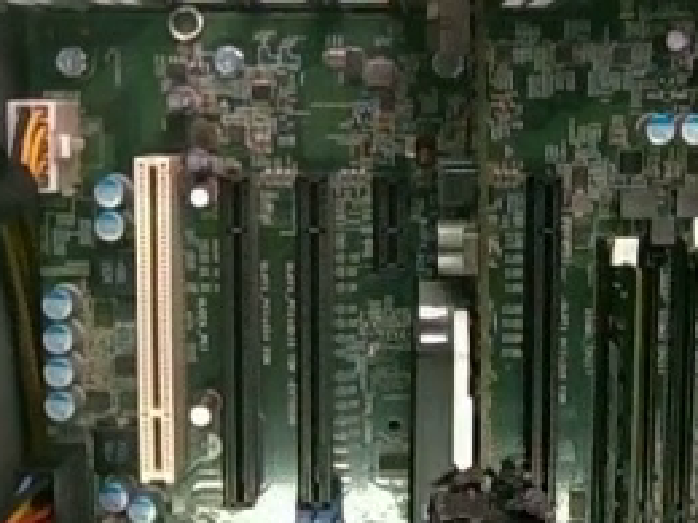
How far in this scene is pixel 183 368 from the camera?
0.293 metres

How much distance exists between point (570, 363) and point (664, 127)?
69 mm

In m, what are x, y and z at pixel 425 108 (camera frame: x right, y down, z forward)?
(0.021, -0.041, 0.281)

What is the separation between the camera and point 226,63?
282 mm

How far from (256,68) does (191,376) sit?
0.280 ft

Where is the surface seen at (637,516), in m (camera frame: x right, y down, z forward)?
(0.080, 0.071, 0.292)

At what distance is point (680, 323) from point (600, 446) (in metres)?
0.041

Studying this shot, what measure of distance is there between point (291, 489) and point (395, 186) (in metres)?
0.089

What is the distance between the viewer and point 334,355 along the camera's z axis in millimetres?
292

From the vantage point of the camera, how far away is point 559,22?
0.276m

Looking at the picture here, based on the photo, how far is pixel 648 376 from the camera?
11.26 inches

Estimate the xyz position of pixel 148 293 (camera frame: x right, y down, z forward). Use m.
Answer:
(-0.051, 0.008, 0.280)

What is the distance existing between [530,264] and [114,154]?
115mm

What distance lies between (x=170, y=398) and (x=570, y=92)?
133mm

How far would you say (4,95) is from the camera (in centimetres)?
28.4

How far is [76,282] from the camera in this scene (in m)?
0.292

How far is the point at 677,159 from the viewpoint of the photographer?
0.279 meters

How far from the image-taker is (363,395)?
11.56 inches
